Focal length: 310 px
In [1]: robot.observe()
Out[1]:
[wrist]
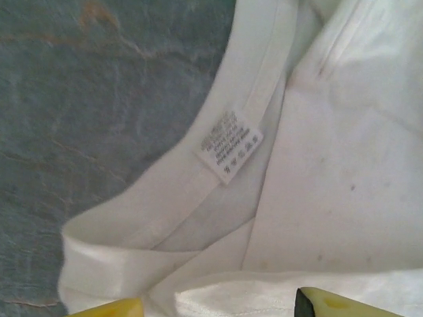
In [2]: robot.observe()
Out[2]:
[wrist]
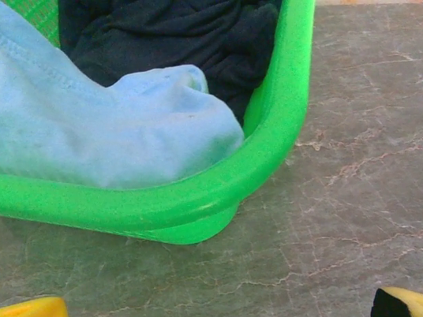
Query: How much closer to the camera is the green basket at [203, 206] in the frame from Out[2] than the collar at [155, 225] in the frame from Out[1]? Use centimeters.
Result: 4.6
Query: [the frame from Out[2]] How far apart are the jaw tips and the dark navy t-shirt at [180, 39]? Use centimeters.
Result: 25.4
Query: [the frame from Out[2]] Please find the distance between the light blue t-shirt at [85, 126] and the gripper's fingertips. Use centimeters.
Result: 12.4
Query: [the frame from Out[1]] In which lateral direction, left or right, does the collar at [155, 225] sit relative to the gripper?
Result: left
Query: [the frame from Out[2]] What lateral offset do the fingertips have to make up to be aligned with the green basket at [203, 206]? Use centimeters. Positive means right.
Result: -0.5
